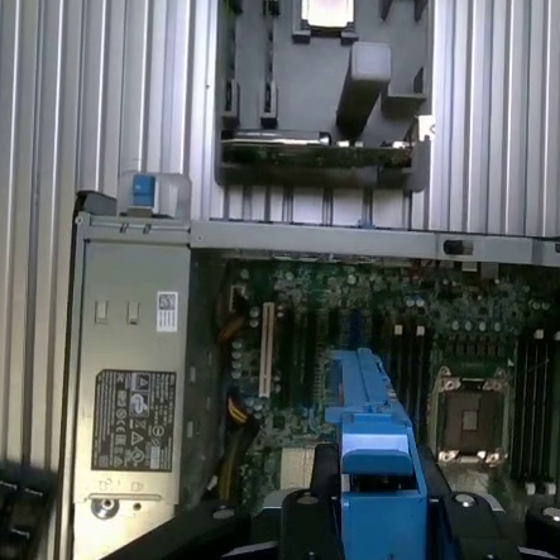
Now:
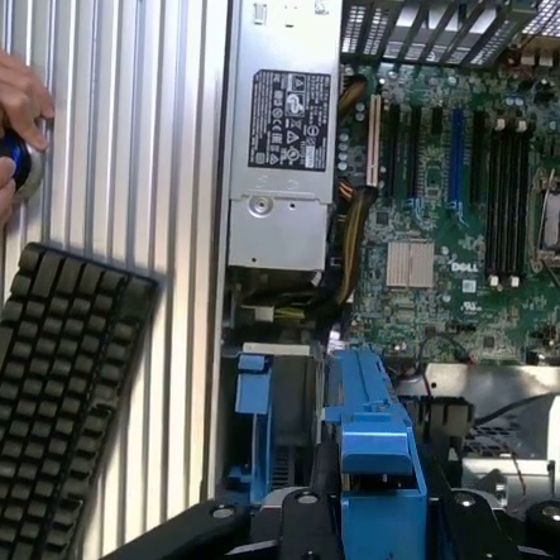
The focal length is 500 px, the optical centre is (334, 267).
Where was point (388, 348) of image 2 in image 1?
hidden
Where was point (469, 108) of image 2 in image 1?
[369, 307]
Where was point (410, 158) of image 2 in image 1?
[307, 360]
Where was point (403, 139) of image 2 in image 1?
[300, 341]
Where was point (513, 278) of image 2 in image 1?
hidden
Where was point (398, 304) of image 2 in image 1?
hidden
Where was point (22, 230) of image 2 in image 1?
out of view
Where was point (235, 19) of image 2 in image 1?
[75, 321]
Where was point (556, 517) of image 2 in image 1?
on the gripper
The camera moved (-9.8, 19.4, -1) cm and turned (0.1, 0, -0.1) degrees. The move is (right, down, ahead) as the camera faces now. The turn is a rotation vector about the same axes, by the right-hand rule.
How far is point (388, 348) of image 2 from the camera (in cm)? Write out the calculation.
Same point in image 1: hidden, so can't triangulate
Estimated depth ≈ 47.8 cm
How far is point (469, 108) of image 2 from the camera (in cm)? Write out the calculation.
Same point in image 1: (369, 307)
Lens distortion: small
Without the rotation = (369, 307) rotated by (-0.1, 0, 0.1) degrees = (369, 308)
Parallax in y = 308 − 108 = 200 px
Pixels from centre = 308 − 267 = 41 px
Depth = (focal length × move down − pixels from centre × move ahead) ÷ parallax = (500 × 19.4 − 41 × (-1)) ÷ 200 = (9700 − (-41)) ÷ 200 = 9741 ÷ 200 = 48.7 cm
